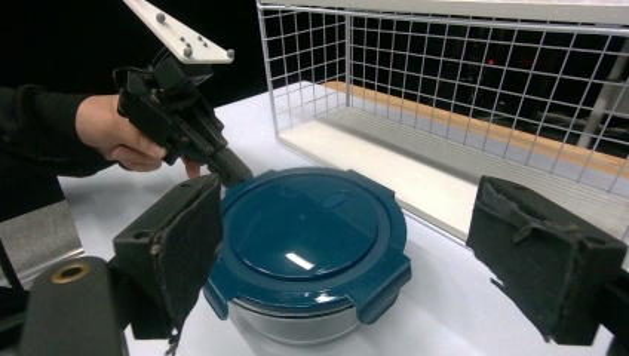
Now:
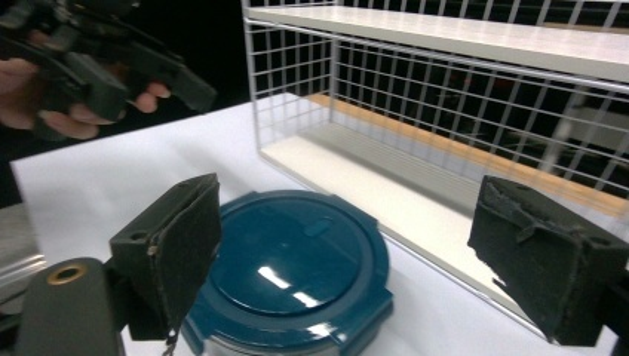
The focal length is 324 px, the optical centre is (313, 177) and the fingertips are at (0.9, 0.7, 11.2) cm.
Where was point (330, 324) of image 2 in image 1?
[347, 286]
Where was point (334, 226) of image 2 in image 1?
[351, 198]
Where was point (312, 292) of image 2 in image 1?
[329, 258]
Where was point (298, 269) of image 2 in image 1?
[315, 237]
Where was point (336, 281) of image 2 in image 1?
[353, 248]
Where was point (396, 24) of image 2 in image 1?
out of view
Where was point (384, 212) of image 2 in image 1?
[402, 188]
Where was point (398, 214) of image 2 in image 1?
[416, 189]
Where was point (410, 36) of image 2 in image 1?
[422, 3]
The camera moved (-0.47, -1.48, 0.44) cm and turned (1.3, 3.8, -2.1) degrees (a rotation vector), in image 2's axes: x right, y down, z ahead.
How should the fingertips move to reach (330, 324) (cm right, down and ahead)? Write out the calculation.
In image 1: (347, 286)
Lens distortion: small
With the camera's turn undone = (347, 286) rotated by (-1.3, -3.8, 2.1) degrees = (321, 295)
Disparity in y = 295 - 324 = -29 px
Pixels from centre = 295 - 177 = 118 px
Depth = (focal length * move down - pixels from centre * move ahead) / disparity = (324 * (-1.48) - 118 * 0.44) / (-29) = (-479.52 - 51.92) / (-29) = -531.44 / (-29) = 18.3 cm
Right of the camera = (x - centre x) * depth / focal length = (330 - 313) * 18.3 / 324 = 1.0 cm
Down from the camera = (y - centre y) * depth / focal length = (324 - 177) * 18.3 / 324 = 8.3 cm
Offset = (right, down, depth) - fingertips = (1.0, 8.3, 18.3) - (0.9, 0.7, 11.2) = (0.1, 7.6, 7.1) cm
Between the fingers? no
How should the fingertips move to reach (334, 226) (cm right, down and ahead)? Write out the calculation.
In image 1: (351, 198)
Lens distortion: small
With the camera's turn undone = (351, 198) rotated by (-1.3, -3.8, 2.1) degrees = (328, 206)
Disparity in y = 206 - 226 = -20 px
Pixels from centre = 206 - 177 = 29 px
Depth = (focal length * move down - pixels from centre * move ahead) / disparity = (324 * (-1.48) - 29 * 0.44) / (-20) = (-479.52 - 12.76) / (-20) = -492.28 / (-20) = 24.6 cm
Right of the camera = (x - centre x) * depth / focal length = (334 - 313) * 24.6 / 324 = 1.6 cm
Down from the camera = (y - centre y) * depth / focal length = (226 - 177) * 24.6 / 324 = 3.7 cm
Offset = (right, down, depth) - fingertips = (1.6, 3.7, 24.6) - (0.9, 0.7, 11.2) = (0.7, 3.0, 13.4) cm
Between the fingers? no
